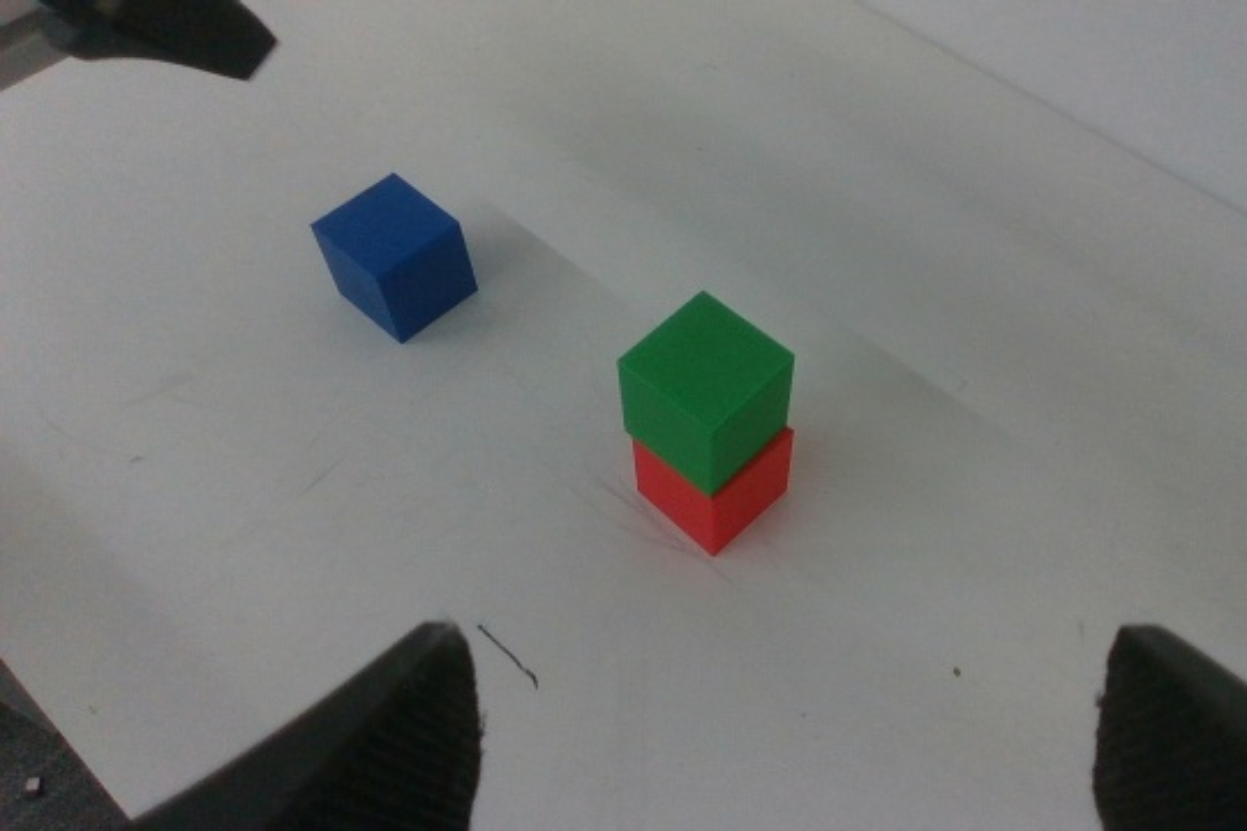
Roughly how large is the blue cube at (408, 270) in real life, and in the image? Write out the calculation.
Real span ≈ 6.8 cm
Edges: (358, 196), (438, 315)
Span in pixels = √((438 - 358)² + (315 - 196)²) = 143 px
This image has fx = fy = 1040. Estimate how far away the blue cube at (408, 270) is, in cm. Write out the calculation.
Depth = focal length × real span / span in pixels = 1040 × 6.8 / 143 = 49.5 cm
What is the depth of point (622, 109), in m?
0.62
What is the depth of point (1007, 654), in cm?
45.3
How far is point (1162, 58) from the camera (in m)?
0.59
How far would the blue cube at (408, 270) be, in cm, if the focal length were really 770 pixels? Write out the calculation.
Depth = focal length × real span / span in pixels = 770 × 6.8 / 143 = 36.6 cm
